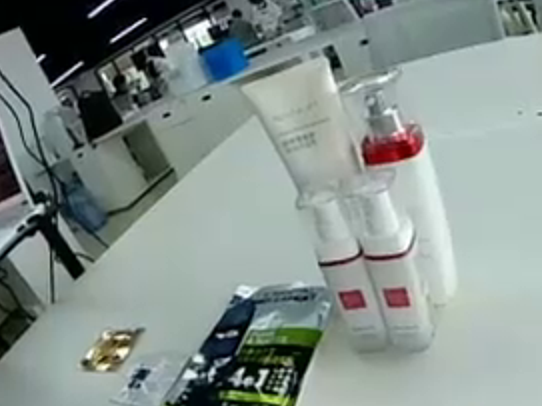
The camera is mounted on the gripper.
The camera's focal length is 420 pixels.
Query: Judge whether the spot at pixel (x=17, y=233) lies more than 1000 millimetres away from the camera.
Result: No.
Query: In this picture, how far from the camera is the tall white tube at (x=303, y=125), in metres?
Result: 0.265 metres from the camera.
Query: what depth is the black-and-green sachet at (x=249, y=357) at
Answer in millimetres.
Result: That's 314 millimetres.
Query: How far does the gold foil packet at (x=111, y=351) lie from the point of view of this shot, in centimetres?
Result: I'd say 40.7 centimetres.
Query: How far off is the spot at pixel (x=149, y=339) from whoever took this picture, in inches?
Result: About 15.8 inches.
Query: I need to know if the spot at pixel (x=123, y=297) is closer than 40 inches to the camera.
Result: Yes.
